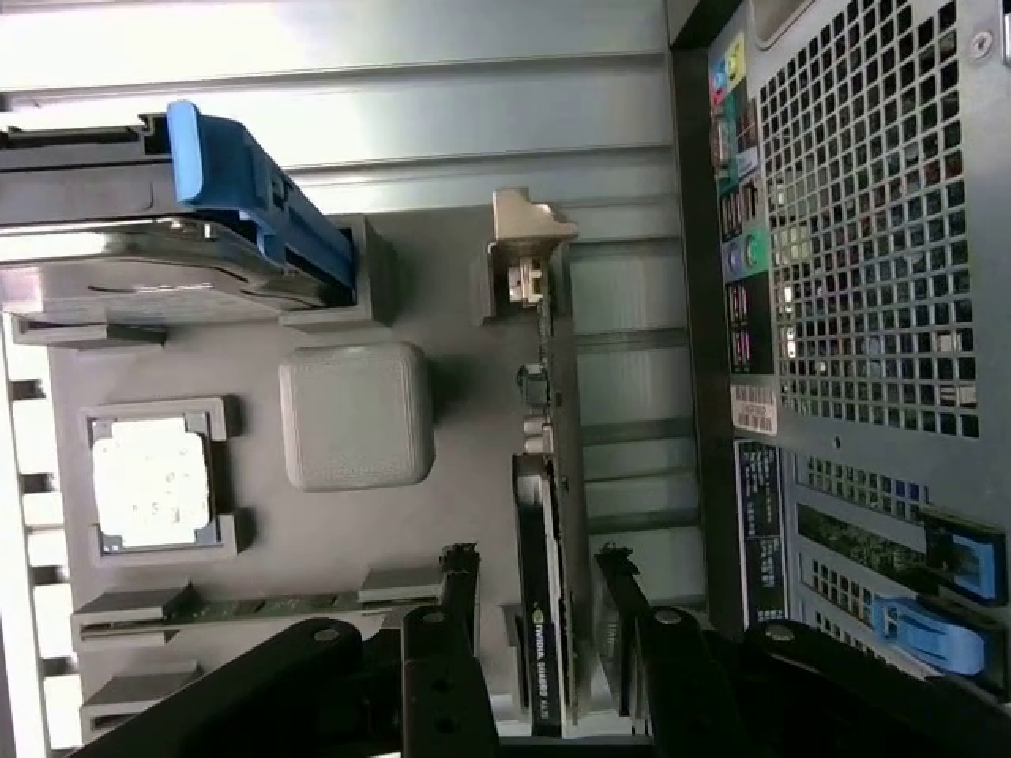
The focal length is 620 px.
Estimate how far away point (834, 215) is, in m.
0.177
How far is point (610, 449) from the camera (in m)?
0.272
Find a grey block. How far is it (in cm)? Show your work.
Pixel: (356, 403)
Opposite edges: (284, 422), (432, 411)
Size in pixels = sqrt((432 - 284)^2 + (422 - 411)^2) = 148 px
True size ≈ 2.9 cm
Distance from the camera = focal length * true size / size in pixels = 620 * 2.9 / 148 = 12.1 cm
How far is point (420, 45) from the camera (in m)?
0.264
